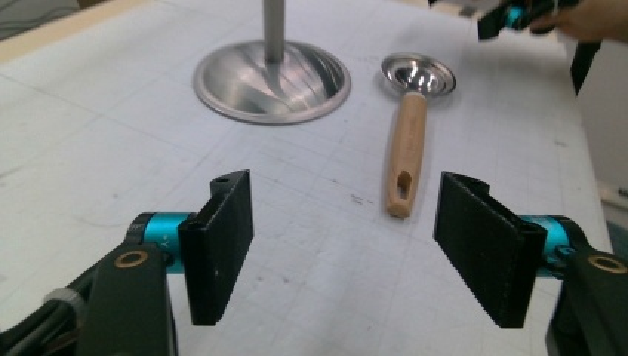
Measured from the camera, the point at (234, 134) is twenty-five centimetres away.
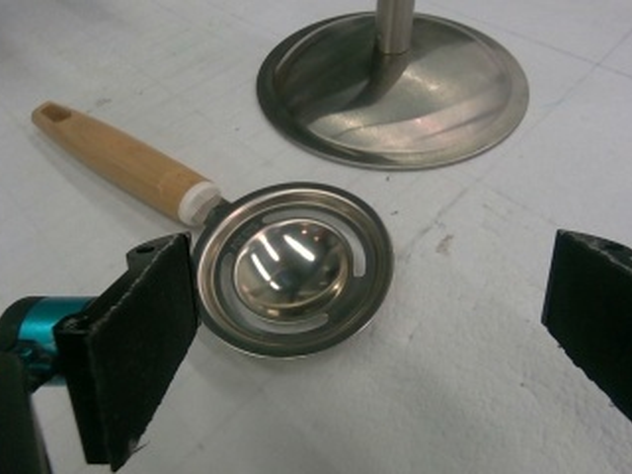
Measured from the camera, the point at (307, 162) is twenty centimetres away.
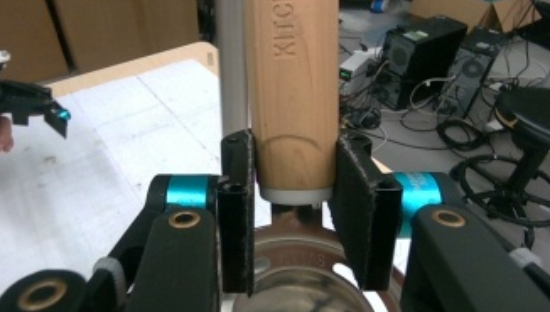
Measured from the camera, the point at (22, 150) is fifty-five centimetres away.
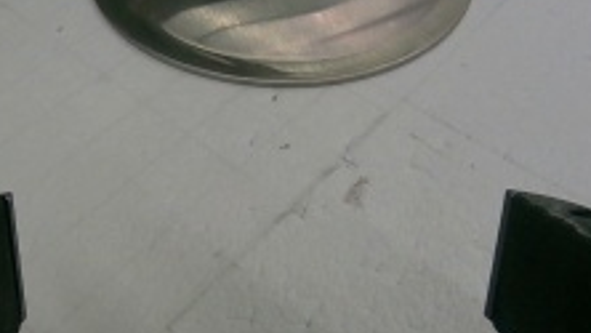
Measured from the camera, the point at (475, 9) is twenty-two centimetres away.
